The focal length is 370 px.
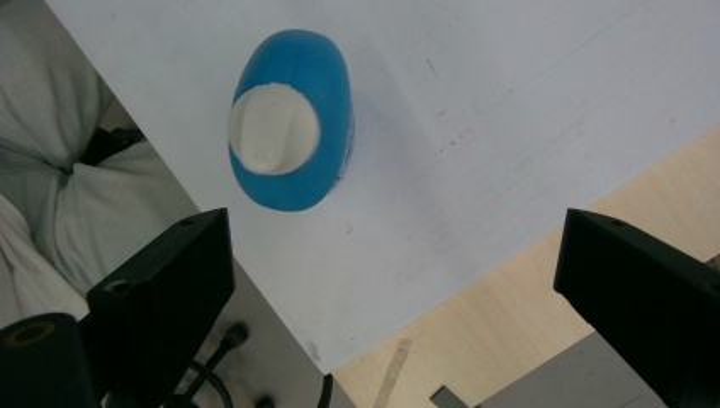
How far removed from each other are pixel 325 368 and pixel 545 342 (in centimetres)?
21.5

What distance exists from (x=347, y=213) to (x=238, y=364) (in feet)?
3.065

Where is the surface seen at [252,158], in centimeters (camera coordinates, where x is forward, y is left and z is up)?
(12.3, 3.5, 1.5)

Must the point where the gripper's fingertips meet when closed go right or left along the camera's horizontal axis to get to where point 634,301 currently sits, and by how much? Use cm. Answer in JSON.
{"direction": "right", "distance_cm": 4.8}

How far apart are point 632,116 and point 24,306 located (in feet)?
2.116

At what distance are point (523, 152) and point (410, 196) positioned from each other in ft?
0.346

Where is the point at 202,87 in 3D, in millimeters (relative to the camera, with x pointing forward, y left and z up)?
(312, 132, 100)

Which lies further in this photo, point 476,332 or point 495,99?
point 476,332

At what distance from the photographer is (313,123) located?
0.435ft

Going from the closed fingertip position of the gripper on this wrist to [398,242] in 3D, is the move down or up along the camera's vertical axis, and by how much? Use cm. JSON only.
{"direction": "down", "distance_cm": 2.5}

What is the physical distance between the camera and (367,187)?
0.323 metres

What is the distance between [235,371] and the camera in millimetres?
1069

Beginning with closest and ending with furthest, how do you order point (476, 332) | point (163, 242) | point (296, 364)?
point (163, 242), point (476, 332), point (296, 364)

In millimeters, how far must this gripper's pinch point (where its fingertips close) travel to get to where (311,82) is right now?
72

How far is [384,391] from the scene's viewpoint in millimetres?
363

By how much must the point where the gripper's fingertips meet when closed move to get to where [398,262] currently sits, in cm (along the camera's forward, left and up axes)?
(22.0, -2.7, -4.4)

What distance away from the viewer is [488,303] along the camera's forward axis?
0.352 m

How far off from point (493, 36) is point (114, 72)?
32.1 cm

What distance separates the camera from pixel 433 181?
0.322 meters

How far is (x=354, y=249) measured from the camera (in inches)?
13.01

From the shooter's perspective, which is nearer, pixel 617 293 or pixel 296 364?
pixel 617 293

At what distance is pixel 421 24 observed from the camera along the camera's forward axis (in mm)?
305

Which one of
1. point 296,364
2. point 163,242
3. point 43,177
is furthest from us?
point 296,364

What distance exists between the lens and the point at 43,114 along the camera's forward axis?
0.457 m

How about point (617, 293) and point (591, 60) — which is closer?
point (617, 293)

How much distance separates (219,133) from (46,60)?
30.3 centimetres

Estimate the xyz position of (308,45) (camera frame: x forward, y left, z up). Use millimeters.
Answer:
(156, 21, 68)
